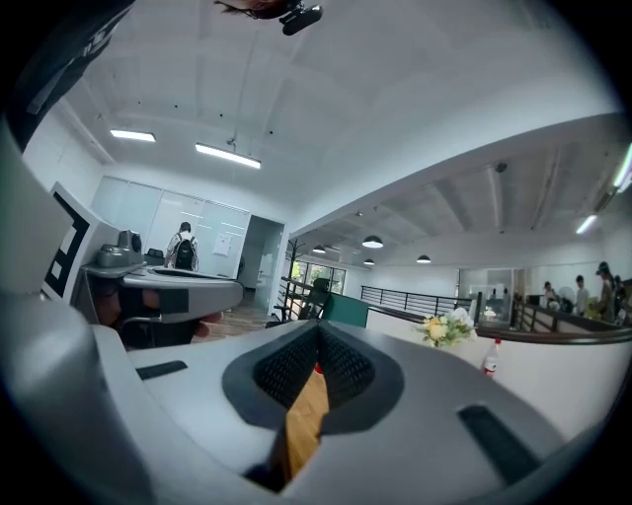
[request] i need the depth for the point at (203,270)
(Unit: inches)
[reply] 103.4 inches.
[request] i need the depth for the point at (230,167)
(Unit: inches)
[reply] 112.5 inches.
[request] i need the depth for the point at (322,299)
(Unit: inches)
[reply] 67.0 inches.
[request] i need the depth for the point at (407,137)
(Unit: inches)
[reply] 44.7 inches.
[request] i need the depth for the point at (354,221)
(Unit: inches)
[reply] 198.2 inches.
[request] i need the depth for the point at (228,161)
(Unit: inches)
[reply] 106.3 inches.
